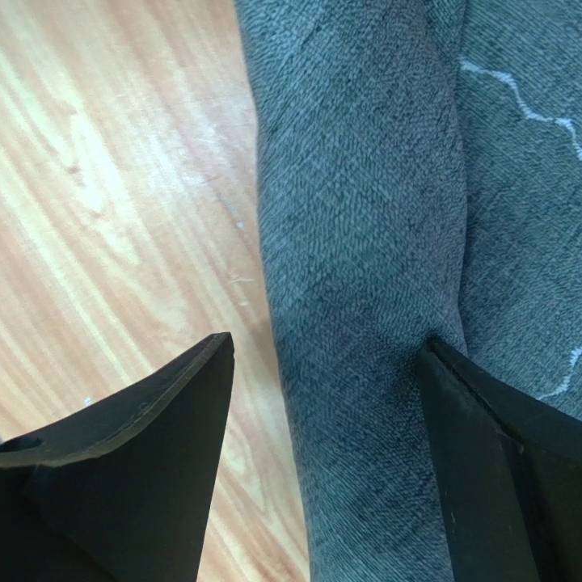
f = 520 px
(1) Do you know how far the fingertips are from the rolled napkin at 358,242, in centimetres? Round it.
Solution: Roughly 4 cm.
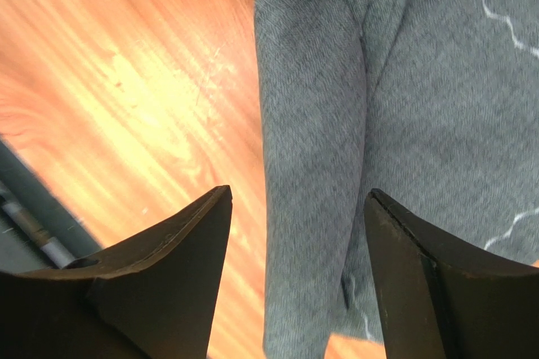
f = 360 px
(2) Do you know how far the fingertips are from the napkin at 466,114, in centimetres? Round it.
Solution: Roughly 12 cm.
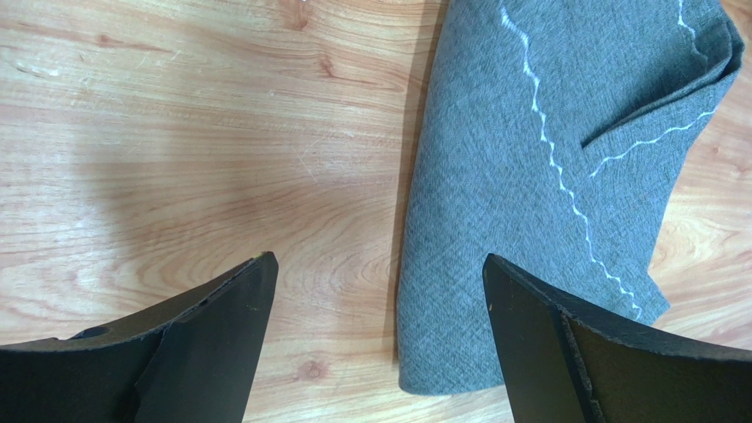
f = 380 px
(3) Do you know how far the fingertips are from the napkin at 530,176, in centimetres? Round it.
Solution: Roughly 12 cm.
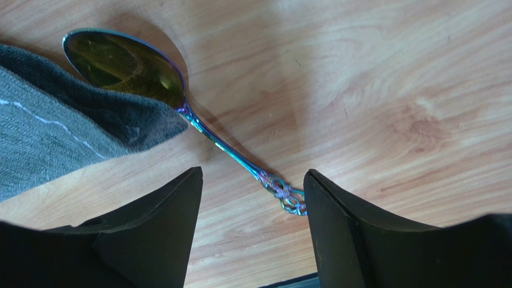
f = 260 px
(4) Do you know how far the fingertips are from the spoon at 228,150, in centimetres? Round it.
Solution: Roughly 2 cm.
